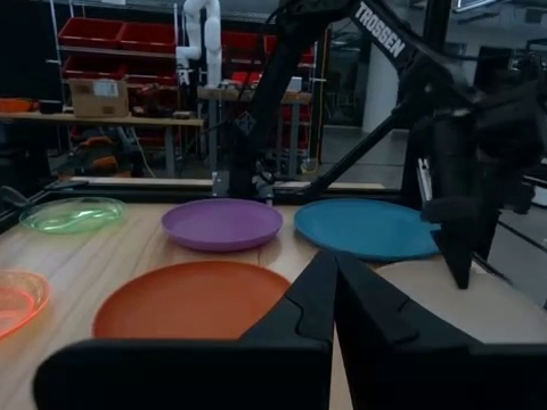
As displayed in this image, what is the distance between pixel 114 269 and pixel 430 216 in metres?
0.41

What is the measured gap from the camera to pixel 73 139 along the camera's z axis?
370.3 centimetres

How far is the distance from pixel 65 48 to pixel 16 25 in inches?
19.01

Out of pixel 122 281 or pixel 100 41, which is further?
pixel 100 41

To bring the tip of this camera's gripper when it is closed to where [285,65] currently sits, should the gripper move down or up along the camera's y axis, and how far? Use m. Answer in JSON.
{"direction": "up", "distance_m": 0.253}

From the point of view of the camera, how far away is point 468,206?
0.38 m

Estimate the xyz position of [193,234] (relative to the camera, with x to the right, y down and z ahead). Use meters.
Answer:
(-0.129, 0.047, 0.614)

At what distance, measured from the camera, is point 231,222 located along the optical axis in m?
0.66

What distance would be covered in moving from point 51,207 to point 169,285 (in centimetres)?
37.7

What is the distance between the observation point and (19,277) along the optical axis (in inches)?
18.65

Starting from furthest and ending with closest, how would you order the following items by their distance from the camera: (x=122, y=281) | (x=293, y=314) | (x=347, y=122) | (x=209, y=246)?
(x=347, y=122) → (x=209, y=246) → (x=122, y=281) → (x=293, y=314)

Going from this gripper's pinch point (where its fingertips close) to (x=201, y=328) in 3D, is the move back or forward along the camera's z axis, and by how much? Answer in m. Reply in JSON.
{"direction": "forward", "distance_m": 0.279}

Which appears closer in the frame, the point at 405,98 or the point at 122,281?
the point at 405,98

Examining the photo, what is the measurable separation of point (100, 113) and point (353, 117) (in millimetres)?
3127

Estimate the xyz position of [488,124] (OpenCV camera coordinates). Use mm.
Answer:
(233, -87, 381)

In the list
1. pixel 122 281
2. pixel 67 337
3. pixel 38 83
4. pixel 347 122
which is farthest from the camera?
pixel 347 122

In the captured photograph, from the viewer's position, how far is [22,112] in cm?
321.3

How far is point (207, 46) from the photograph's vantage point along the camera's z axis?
2.64m

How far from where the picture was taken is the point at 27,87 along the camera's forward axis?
3453mm

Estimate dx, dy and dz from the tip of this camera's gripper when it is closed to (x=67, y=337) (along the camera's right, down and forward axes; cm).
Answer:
(-22.0, 11.0, 26.7)

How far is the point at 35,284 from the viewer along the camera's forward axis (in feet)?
1.51

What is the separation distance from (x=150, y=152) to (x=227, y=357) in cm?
380.0

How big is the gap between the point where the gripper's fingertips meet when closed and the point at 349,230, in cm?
55.4

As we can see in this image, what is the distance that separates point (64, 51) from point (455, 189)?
3.87m

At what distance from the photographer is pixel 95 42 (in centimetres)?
329.6

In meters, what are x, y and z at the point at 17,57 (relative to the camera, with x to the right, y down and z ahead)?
(-2.210, -1.282, 3.398)

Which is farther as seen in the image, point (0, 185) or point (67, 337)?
point (0, 185)
